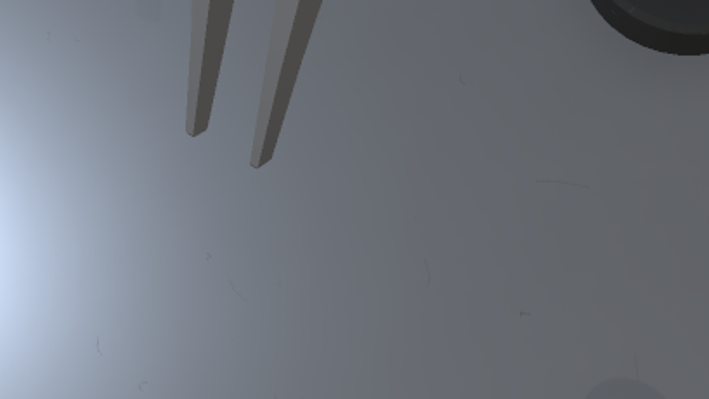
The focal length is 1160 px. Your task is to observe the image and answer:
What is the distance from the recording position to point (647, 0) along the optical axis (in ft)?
2.342

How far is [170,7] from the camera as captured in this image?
2.557 ft

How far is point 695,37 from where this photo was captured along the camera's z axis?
71.1 centimetres

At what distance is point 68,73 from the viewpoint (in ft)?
2.518

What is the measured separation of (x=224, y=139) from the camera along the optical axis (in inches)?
29.19

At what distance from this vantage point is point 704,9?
0.709m
